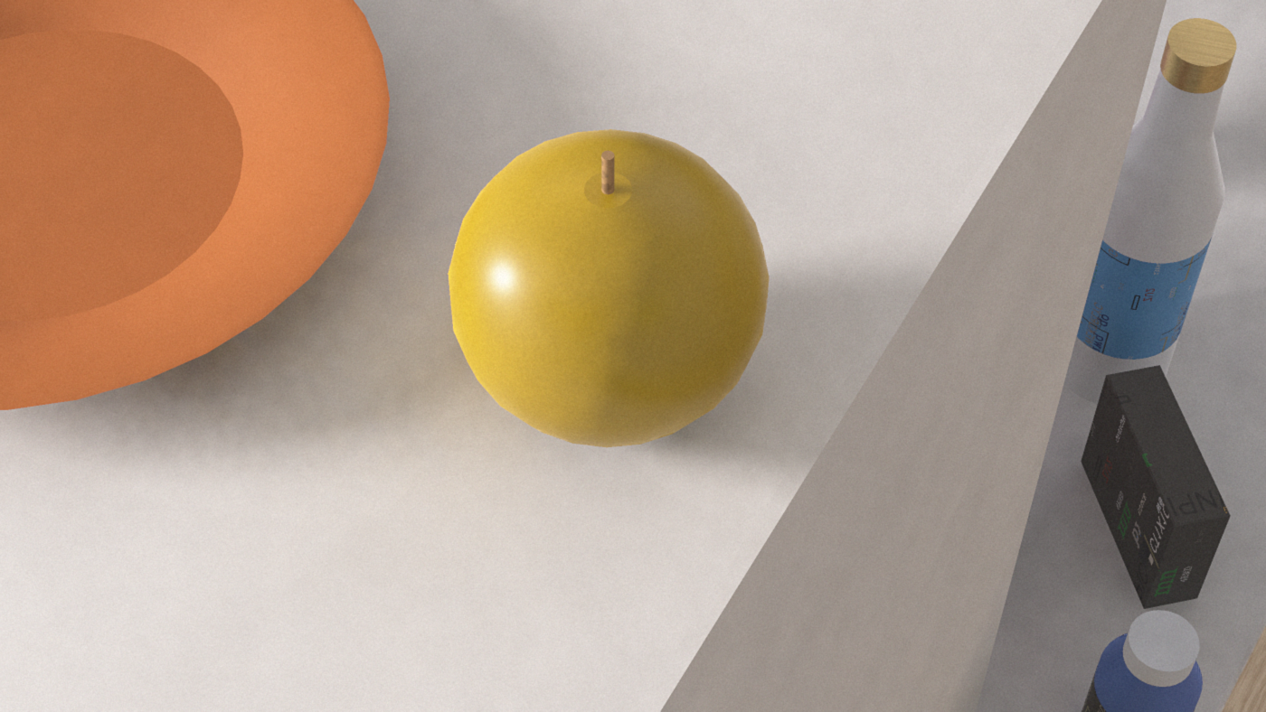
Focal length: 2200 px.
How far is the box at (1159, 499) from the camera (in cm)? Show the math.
Physical size ≈ 11.3 cm
Endpoints: (1107, 375), (1199, 592)
Apparent size = √((1199 − 1107)² + (592 − 375)²) = 236 px
Distance = focal length × physical size / apparent size = 2200 × 11.3 / 236 = 105.3 cm
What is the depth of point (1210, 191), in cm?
101.9
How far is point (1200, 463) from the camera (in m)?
1.02
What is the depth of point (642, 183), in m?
0.44
